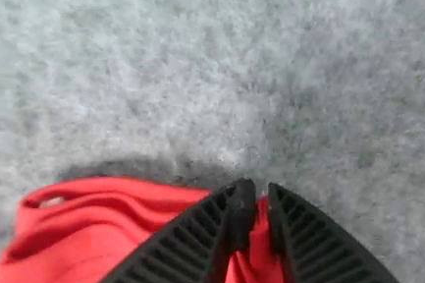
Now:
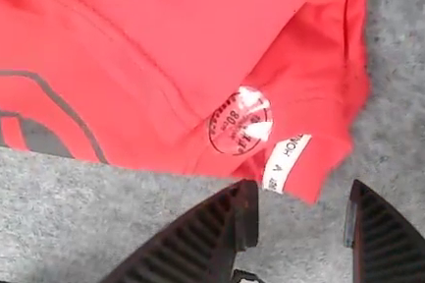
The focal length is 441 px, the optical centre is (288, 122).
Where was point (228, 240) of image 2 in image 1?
on the gripper
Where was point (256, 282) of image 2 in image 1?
out of view
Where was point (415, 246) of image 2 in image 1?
on the gripper
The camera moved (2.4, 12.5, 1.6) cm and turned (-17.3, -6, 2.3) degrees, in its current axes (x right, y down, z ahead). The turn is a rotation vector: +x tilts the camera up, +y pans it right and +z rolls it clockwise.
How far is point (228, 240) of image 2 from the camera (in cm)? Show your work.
In image 1: it moves with the camera, so can't triangulate
Depth by eye ~ 11.2 cm
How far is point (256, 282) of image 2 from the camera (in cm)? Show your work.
In image 1: out of view, so can't triangulate
Depth by eye ~ 26.5 cm
